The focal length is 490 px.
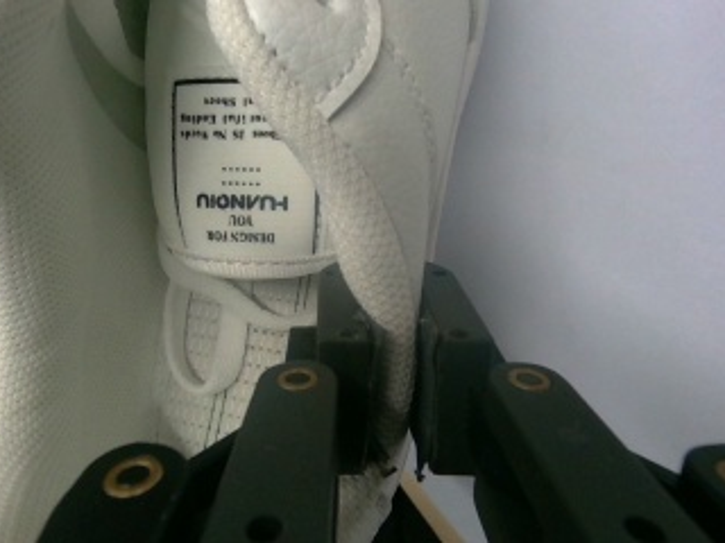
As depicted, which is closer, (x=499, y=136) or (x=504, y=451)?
(x=504, y=451)

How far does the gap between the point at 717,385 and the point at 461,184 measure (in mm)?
105

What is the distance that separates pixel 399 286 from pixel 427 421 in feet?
0.075

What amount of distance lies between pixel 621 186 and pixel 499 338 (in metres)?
0.064

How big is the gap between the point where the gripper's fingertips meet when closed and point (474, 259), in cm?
8.7

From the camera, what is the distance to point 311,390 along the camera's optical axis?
0.225 ft

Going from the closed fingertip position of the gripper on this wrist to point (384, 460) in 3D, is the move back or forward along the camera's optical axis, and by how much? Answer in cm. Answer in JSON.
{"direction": "back", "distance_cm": 2.4}

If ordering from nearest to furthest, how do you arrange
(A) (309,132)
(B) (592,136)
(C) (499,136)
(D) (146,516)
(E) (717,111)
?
(D) (146,516) < (A) (309,132) < (E) (717,111) < (B) (592,136) < (C) (499,136)

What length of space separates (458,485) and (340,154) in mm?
144

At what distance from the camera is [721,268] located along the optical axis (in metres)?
0.143

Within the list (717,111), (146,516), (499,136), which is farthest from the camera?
(499,136)

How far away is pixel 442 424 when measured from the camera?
7.8cm

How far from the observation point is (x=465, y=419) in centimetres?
7.8

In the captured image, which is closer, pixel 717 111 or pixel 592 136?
pixel 717 111

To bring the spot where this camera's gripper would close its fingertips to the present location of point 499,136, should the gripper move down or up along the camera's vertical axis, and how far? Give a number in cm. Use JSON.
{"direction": "up", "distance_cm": 5.7}

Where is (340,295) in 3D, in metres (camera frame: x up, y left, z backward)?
(-0.004, 0.004, -0.093)

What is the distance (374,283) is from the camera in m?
0.085

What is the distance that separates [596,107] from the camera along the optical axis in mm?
169

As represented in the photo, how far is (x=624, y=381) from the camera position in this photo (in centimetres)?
15.5

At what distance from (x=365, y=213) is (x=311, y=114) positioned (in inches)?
0.74

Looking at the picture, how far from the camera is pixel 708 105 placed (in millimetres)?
150

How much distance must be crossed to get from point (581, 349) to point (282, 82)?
13.1 cm

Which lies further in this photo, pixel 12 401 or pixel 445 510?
pixel 445 510

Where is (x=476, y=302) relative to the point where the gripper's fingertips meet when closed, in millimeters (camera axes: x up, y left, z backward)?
(-5, -39, -74)

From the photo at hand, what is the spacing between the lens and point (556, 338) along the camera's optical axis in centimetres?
16.8

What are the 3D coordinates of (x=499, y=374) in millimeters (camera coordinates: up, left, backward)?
(-15, -20, -72)

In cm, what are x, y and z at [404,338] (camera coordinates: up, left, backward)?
(-1.2, -0.7, -8.7)
